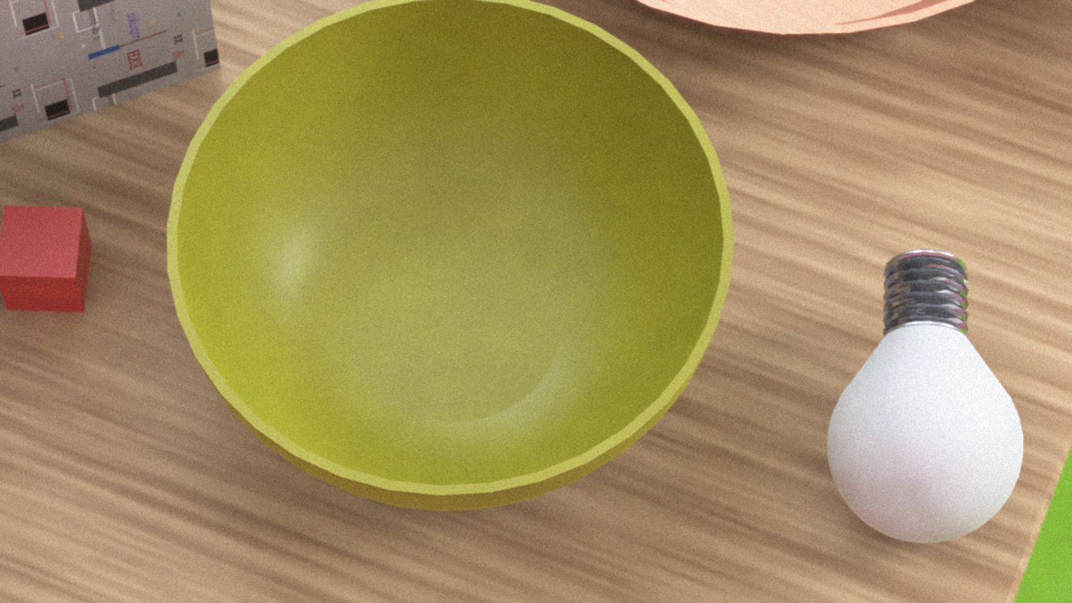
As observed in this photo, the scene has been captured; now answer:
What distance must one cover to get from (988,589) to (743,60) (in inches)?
7.70

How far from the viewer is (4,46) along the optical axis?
3.394 ft

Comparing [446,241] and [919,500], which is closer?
[919,500]

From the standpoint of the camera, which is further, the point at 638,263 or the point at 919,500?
the point at 638,263

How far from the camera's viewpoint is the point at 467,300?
105.5 cm

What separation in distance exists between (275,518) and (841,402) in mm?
175

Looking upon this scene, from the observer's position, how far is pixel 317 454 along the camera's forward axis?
3.302ft

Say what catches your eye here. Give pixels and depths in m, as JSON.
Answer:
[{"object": "bowl", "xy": [450, 249], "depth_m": 1.063}, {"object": "bulb", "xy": [925, 414], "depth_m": 0.980}]

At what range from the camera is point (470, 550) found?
1023mm

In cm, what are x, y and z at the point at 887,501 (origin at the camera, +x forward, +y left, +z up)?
(98.6, -10.2, -5.8)

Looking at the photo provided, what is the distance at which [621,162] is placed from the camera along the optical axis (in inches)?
41.30

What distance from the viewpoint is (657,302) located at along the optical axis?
3.397 feet

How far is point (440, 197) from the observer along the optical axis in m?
1.068

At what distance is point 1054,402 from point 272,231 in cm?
24.7

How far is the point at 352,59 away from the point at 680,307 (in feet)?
0.418

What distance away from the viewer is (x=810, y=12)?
1101 millimetres

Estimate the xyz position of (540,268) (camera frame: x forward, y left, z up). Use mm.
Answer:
(1060, -2, 10)

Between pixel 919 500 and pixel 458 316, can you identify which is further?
pixel 458 316
